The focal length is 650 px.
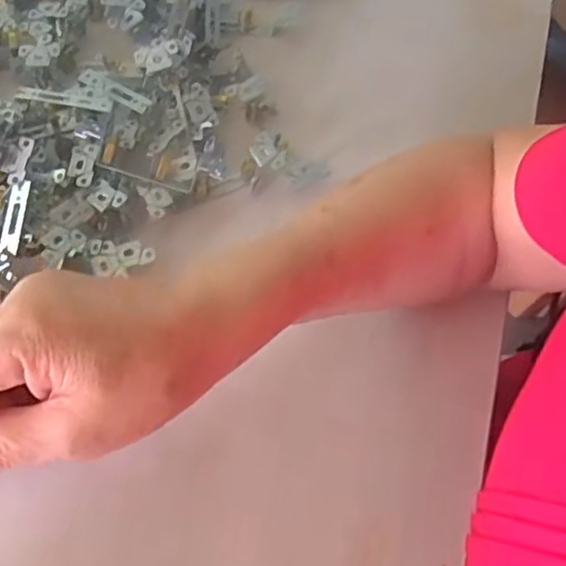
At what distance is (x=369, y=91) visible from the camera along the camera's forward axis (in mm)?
544

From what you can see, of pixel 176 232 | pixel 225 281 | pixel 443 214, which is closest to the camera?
pixel 225 281

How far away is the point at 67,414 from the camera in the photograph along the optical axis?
0.828ft

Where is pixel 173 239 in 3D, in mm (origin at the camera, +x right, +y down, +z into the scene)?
(-77, -32, 446)

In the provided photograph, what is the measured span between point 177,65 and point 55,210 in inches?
6.23

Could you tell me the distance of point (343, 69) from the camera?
1.792 ft

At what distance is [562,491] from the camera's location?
0.275m

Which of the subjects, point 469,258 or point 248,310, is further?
point 469,258

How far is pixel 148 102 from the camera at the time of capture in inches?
17.39

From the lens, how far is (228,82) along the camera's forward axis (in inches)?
20.11

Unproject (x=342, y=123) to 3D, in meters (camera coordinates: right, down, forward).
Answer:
(0.047, -0.130, 0.517)

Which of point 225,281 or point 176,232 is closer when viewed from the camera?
point 225,281

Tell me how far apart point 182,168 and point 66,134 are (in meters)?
0.093

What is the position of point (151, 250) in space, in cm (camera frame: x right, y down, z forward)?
(-8.8, -2.3, 42.7)

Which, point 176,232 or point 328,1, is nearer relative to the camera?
point 176,232

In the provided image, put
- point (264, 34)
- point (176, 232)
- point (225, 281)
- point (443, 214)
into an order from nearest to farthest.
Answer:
point (225, 281), point (443, 214), point (176, 232), point (264, 34)

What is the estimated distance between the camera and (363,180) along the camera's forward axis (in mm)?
367

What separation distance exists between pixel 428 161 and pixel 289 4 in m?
0.256

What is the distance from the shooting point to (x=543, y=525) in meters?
0.278

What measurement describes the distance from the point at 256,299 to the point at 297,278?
24mm

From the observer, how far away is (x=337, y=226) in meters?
0.338

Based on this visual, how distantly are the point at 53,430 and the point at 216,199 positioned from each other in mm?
253
